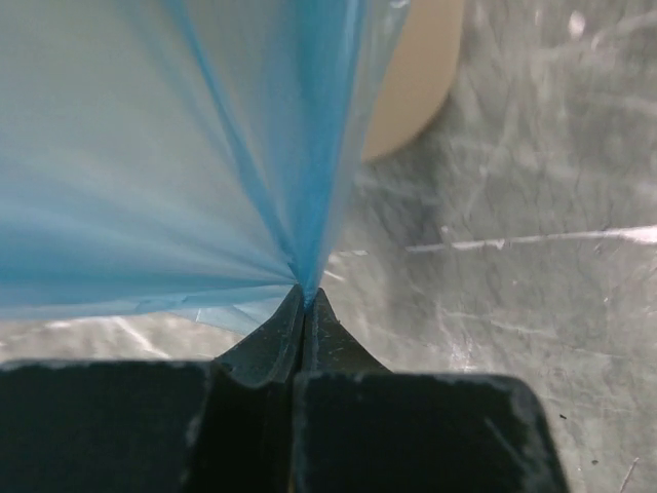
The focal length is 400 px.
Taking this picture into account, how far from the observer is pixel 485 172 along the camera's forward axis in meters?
0.181

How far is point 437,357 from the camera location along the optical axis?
199mm

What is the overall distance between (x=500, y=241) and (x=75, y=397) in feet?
0.586

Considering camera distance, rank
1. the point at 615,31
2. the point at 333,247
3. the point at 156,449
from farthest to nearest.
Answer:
the point at 333,247, the point at 615,31, the point at 156,449

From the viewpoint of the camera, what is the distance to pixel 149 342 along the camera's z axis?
290 millimetres

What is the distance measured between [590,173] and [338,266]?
12.3 centimetres

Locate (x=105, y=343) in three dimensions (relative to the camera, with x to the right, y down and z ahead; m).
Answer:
(-0.174, 0.074, 0.313)

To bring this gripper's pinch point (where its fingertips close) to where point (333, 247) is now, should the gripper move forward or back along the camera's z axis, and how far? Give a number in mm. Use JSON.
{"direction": "forward", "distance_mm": 68}

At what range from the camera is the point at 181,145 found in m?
0.230

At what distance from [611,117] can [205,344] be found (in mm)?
250

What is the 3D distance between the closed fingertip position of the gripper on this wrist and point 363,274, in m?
0.067

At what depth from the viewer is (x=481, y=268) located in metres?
0.185

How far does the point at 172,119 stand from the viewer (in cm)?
22.9

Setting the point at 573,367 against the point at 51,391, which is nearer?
the point at 51,391

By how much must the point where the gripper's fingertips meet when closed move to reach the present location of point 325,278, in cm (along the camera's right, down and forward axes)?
(0.5, -0.1, 7.3)

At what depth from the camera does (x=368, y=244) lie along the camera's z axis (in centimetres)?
20.9

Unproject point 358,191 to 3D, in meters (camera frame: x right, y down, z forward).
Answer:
(0.016, -0.030, 0.208)

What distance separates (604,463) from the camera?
17.1 cm

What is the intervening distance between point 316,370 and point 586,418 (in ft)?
0.519

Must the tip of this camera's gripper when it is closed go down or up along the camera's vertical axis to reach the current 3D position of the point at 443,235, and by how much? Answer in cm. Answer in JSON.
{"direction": "up", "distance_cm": 2.4}

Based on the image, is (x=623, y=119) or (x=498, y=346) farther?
(x=498, y=346)

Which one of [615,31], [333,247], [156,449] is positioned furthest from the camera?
[333,247]

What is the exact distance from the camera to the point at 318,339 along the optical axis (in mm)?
94

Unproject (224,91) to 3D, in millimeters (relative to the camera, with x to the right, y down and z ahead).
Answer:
(-54, -83, 212)

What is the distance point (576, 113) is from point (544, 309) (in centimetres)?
8.4

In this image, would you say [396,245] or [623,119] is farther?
[396,245]

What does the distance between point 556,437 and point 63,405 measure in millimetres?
205
